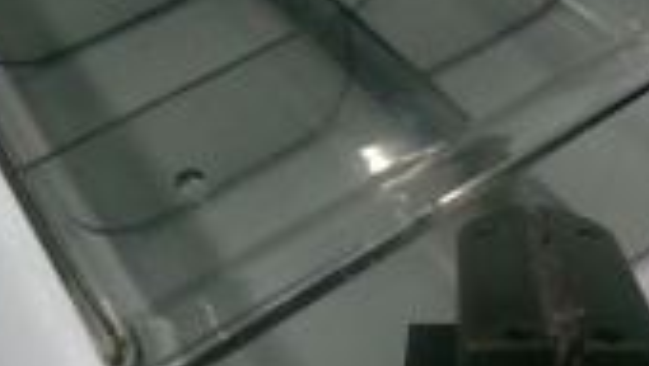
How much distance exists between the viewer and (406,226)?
0.304ft

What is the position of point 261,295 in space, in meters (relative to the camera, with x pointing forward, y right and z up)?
(0.089, -0.006, -0.012)

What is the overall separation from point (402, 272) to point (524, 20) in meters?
0.112

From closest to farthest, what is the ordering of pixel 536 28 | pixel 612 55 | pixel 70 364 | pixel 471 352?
pixel 471 352
pixel 612 55
pixel 70 364
pixel 536 28

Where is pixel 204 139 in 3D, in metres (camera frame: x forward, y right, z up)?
(0.172, -0.023, 0.008)

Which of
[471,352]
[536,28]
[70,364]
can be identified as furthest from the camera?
[536,28]

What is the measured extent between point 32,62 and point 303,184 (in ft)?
0.243

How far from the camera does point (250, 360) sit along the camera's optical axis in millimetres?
90

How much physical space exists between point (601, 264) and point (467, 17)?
110 millimetres

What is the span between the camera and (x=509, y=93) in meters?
0.167

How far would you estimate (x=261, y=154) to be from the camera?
0.167 m

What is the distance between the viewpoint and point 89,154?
0.174 m

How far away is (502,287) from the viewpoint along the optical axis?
0.264 ft

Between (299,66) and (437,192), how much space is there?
9.3 cm

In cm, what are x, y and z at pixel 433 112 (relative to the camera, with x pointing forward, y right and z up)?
(16.5, 2.2, 1.4)

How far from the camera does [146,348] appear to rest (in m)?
0.086

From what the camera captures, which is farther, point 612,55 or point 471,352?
point 612,55

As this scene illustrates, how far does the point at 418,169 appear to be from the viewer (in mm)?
96

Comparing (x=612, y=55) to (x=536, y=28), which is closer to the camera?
(x=612, y=55)

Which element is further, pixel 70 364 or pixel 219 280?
pixel 70 364

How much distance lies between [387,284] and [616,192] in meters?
0.049

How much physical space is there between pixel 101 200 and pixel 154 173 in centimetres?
1.1

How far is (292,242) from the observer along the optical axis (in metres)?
0.092
